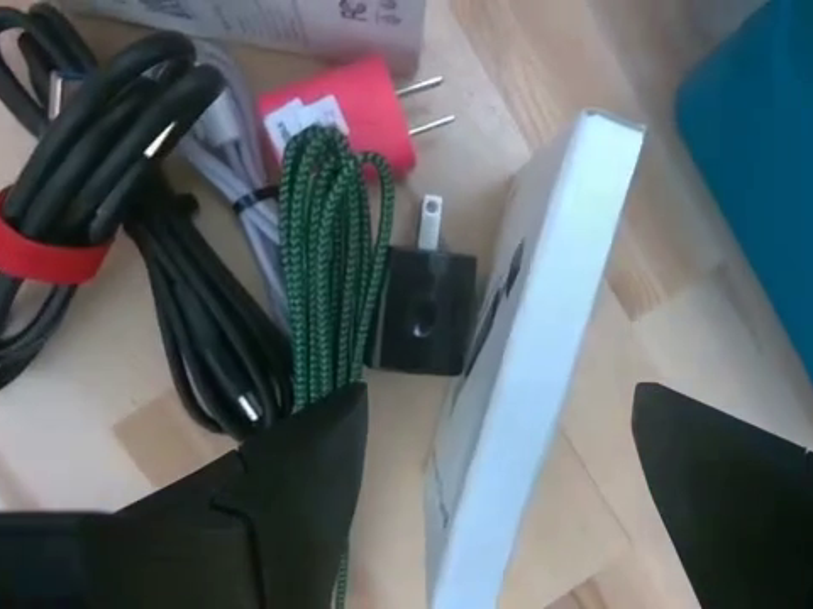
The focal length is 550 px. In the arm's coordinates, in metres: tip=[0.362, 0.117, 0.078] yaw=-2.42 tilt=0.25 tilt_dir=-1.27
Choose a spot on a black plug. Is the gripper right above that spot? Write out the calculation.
Black plug: at (417, 345)
Going straight down, the gripper lands at: (496, 390)
Error right in the picture ≈ -0.015 m
Error up in the picture ≈ 0.000 m
Picture right, in the arm's axes = (cos(yaw), sin(yaw)) = (cos(-2.42), sin(-2.42)) = (-0.751, -0.661)
Picture up, in the arm's axes = (-sin(yaw), cos(yaw)) = (0.661, -0.751)
Move = error right × picture right + error up × picture up = -0.015 × (-0.751, -0.661) + 0.000 × (0.661, -0.751) = (0.011, 0.010) m
Target = tip + move = (0.362, 0.117) + (0.011, 0.010) = (0.373, 0.127) m
Length of the move = √(0.011² + 0.010²) = 0.015 m
Lined up (within 0.02 m)? 0.015 < 0.02, so yes
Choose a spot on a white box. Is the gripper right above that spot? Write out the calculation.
White box: at (571, 186)
Going straight down, the gripper lands at: (496, 390)
Error right in the picture ≈ 0.016 m
Error up in the picture ≈ 0.044 m
Picture right, in the arm's axes = (cos(yaw), sin(yaw)) = (cos(-2.42), sin(-2.42)) = (-0.751, -0.661)
Picture up, in the arm's axes = (-sin(yaw), cos(yaw)) = (0.661, -0.751)
Move = error right × picture right + error up × picture up = 0.016 × (-0.751, -0.661) + 0.044 × (0.661, -0.751) = (0.017, -0.044) m
Target = tip + move = (0.362, 0.117) + (0.017, -0.044) = (0.379, 0.073) m
Length of the move = √(0.017² + (-0.044)²) = 0.047 m
Lined up (within 0.02 m)? 0.047 ≥ 0.02, so no
